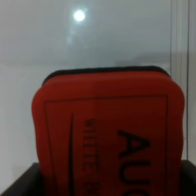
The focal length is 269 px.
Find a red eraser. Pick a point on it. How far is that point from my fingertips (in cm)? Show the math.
Where the fingertips would meet: at (109, 174), depth ≈ 12.0 cm
Red eraser: at (107, 142), depth ≈ 9.0 cm
Ahead = object depth - fingertip depth = 9.0 - 12.0 = -3.0 cm
Right of the fingertips ≈ -0.1 cm
Down from the fingertips ≈ -1.8 cm
Straight-line distance = sqrt(ahead^2 + right^2 + down^2) = sqrt((-3.0)^2 + (-0.1)^2 + (-1.8)^2) = 3.5 cm
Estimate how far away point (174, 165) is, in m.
0.094
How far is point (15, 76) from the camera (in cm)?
18.6
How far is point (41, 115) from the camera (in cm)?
8.7
